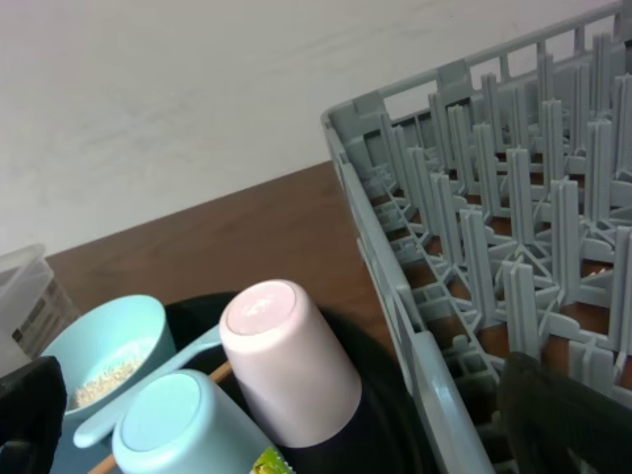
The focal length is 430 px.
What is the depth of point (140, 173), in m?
0.613
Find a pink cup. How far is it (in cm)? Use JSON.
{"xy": [299, 379], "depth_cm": 24.2}
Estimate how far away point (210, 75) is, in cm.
54.4
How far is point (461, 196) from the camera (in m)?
0.396
